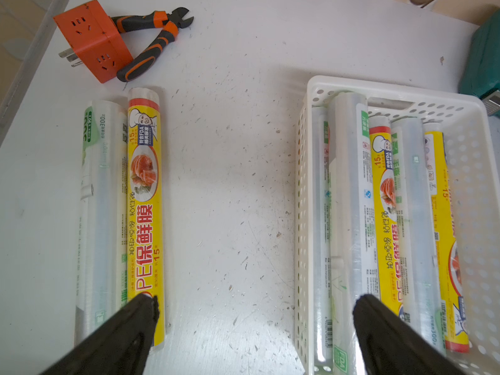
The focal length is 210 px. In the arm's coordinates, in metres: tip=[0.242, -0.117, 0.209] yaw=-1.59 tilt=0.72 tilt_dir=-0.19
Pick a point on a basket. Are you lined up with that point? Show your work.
Basket: pixel (482, 193)
Spot straight below the gripper: (234, 261)
Error right in the image ≈ 0.325 m
Error up in the image ≈ 0.083 m
Image right, in the arm's axes = (cos(yaw), sin(yaw)) = (cos(-1.59), sin(-1.59)) = (-0.019, -1.000)
Image up, in the arm's axes = (-sin(yaw), cos(yaw)) = (1.000, -0.019)
Move = error right × image right + error up × image up = 0.325 × (-0.019, -1.000) + 0.083 × (1.000, -0.019) = (0.077, -0.327) m
Goal = tip + move = (0.242, -0.117) + (0.077, -0.327) = (0.319, -0.444) m
Length of the move = √(0.077² + (-0.327)²) = 0.336 m
Lined up (within 0.02 m)? 0.336 ≥ 0.02, so no
